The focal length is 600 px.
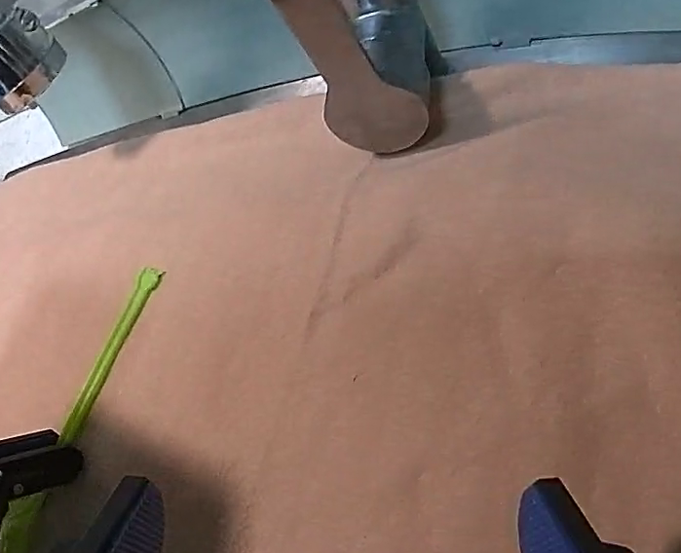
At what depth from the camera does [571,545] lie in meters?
0.09

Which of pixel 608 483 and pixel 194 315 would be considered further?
pixel 194 315

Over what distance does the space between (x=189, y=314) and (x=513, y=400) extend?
0.15 m

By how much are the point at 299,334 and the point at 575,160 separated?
12.8 cm

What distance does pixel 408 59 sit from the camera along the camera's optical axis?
241 mm

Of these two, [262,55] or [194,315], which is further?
[262,55]

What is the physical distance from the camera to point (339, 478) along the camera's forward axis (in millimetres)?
195

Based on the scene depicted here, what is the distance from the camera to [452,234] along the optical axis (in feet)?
0.74

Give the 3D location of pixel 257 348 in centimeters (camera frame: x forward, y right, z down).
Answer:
(23.8, -3.3, 2.8)

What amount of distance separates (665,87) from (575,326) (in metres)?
0.12

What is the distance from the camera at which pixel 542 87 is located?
246 millimetres

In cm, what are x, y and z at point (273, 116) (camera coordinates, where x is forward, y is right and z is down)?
(31.0, -3.5, -8.5)

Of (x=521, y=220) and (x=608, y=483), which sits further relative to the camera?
(x=521, y=220)

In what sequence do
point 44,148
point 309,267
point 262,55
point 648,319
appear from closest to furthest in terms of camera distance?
point 648,319 < point 309,267 < point 262,55 < point 44,148

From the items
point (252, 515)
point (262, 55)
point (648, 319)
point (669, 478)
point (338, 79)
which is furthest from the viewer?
point (262, 55)

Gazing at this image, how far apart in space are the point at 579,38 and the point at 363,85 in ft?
0.50

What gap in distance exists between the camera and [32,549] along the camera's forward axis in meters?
0.23

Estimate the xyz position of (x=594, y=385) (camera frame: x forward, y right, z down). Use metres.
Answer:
(0.174, 0.079, 0.033)

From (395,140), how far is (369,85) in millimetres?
34

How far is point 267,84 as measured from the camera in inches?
15.06

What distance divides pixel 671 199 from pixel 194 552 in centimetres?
21.8

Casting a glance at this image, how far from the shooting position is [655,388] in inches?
6.45

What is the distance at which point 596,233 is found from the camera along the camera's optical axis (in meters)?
0.20
